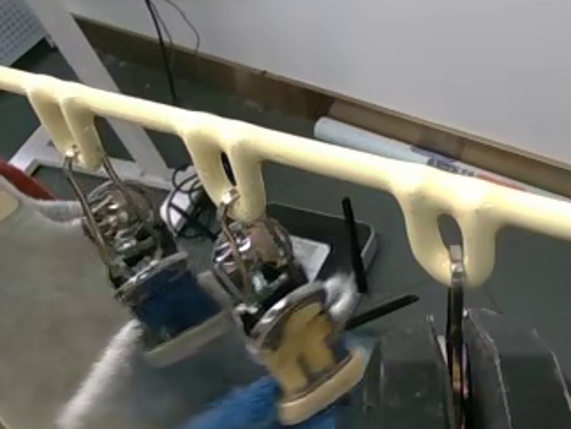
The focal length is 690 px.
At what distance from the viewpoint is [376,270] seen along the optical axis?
1.181m

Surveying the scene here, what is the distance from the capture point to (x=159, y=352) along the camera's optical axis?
17.3cm

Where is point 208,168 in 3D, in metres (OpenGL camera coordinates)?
(-0.014, 0.008, -0.135)

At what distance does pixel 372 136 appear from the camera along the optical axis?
136.1 centimetres

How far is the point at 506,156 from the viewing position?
1212 millimetres

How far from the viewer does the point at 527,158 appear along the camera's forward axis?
1183 millimetres

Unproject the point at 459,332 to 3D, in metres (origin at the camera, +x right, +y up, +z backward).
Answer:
(0.024, -0.016, -0.091)

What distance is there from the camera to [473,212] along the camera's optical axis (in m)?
0.102

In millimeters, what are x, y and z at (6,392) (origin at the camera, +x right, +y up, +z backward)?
(-87, -56, -228)

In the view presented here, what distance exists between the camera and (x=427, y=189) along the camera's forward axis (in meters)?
0.105

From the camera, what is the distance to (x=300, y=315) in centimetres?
13.3

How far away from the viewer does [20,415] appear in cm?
23.1
